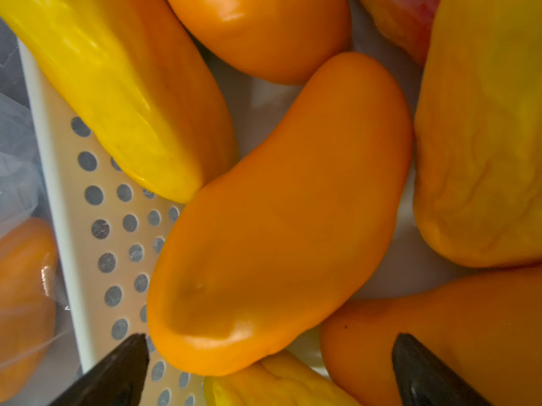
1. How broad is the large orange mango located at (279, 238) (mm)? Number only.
68
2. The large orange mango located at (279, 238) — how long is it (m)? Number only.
0.131
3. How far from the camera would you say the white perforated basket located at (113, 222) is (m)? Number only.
0.121
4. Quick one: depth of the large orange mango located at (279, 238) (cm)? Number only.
9.5
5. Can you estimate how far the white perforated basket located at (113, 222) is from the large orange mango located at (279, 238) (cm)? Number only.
8.1
